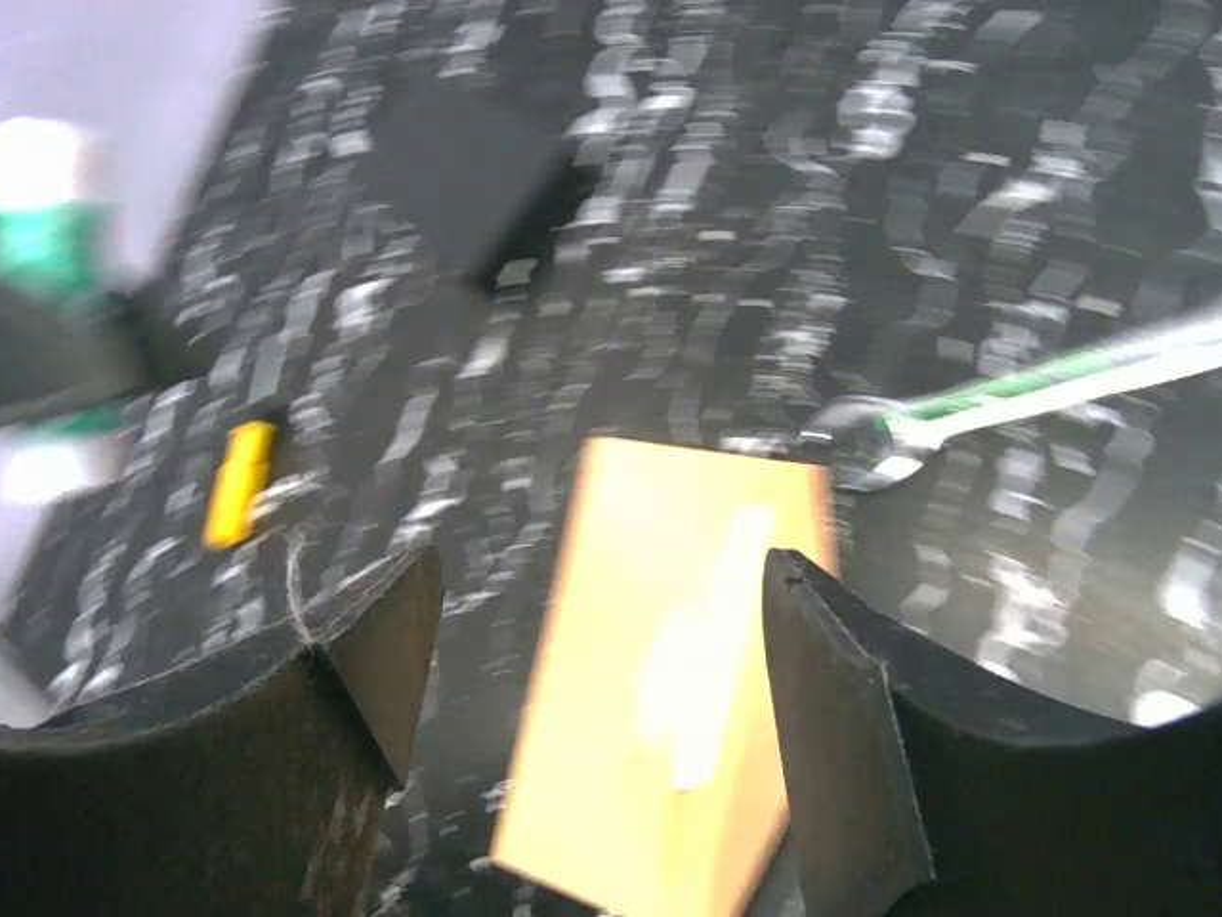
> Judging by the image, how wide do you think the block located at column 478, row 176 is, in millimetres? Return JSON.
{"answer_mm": 99}
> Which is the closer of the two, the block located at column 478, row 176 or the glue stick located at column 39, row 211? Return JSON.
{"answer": "glue stick"}
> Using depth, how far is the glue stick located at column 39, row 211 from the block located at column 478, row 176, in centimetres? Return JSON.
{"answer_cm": 36.7}
